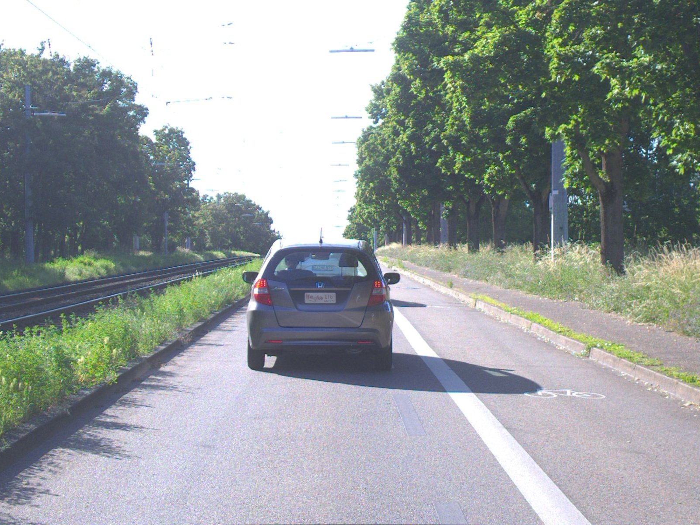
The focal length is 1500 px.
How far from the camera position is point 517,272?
143ft

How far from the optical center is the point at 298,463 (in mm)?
10139

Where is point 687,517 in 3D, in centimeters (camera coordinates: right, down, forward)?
(190, 143, 846)

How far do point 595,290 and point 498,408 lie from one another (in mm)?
20197

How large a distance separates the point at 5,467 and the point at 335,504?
7.29 feet

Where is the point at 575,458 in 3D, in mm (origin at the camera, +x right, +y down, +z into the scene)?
(1583, 1362, 10512)

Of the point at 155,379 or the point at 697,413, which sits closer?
the point at 697,413

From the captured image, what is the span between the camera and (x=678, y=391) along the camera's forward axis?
15337 millimetres

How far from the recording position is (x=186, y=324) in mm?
20341

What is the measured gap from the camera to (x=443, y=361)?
18753mm

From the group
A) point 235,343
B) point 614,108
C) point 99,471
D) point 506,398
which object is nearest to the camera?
point 99,471

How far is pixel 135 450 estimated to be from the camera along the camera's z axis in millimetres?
10781

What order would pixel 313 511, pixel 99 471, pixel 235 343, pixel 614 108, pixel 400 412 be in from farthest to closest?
pixel 614 108 > pixel 235 343 > pixel 400 412 > pixel 99 471 > pixel 313 511

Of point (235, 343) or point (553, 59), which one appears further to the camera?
point (553, 59)

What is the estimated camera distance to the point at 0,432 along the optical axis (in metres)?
9.91

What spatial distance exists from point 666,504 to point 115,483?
3354mm

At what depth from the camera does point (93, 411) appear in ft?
41.5

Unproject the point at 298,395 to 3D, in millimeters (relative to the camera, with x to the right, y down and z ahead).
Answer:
(-492, 1268, 14366)

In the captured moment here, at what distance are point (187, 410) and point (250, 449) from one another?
7.89 ft

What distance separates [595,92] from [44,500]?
2291 cm

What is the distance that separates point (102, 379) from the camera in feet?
45.7

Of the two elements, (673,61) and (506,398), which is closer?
(506,398)

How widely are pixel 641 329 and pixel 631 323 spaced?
128 cm
